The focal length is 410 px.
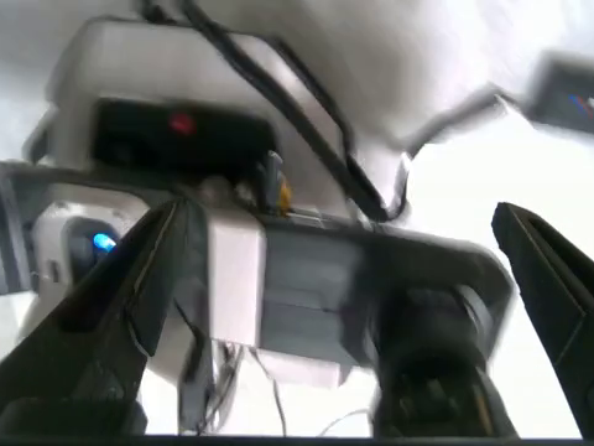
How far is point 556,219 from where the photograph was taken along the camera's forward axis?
61.2cm

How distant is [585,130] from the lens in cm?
54.8

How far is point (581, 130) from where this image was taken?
1.805 ft

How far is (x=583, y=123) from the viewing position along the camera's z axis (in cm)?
54.6
